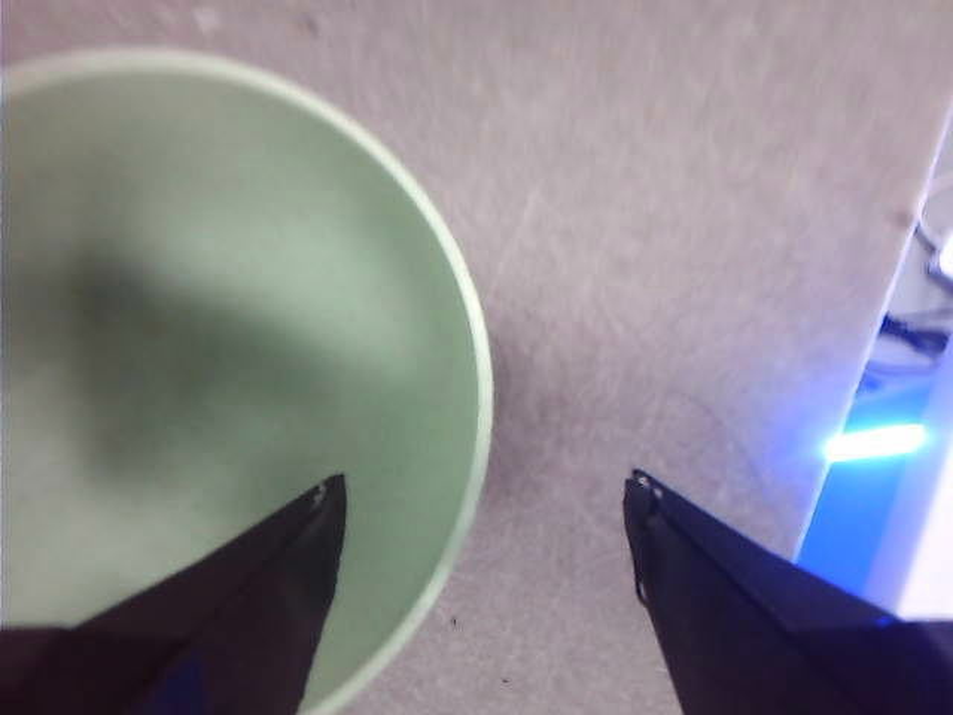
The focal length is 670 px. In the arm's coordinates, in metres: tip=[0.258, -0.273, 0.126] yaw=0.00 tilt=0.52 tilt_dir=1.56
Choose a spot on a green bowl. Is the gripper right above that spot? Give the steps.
Green bowl: pixel (197, 249)
Where the gripper would land: (488, 483)
Gap right in the image ≈ -0.085 m
Gap up in the image ≈ 0.070 m
Image right, in the arm's axes = (cos(yaw), sin(yaw)) = (cos(0.00), sin(0.00)) = (1.000, 0.000)
Image up, in the arm's axes = (-sin(yaw), cos(yaw)) = (0.000, 1.000)
Move = gap right · image right + gap up · image up = -0.085 · (1.000, 0.000) + 0.070 · (0.000, 1.000) = (-0.085, 0.070) m
New position = tip + move = (0.258, -0.273) + (-0.085, 0.070) = (0.173, -0.203) m
Length of the move = √((-0.085)² + 0.070²) = 0.110 m
Lined up (within 0.02 m)? 0.110 ≥ 0.02, so no
